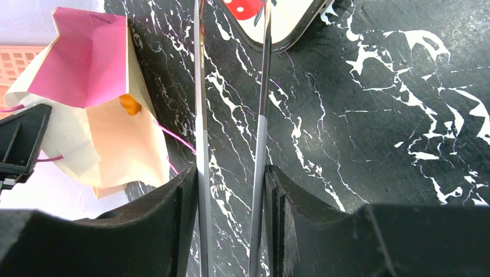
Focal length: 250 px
To be in line with the strawberry-print tray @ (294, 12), the fingertips should slide 2.0 inches to the right.
Relative to the jaws, the side-to-side position of the paper bag @ (82, 77) is 8.2 inches to the left.
Looking through the camera, the strawberry-print tray is about 7.8 inches away.
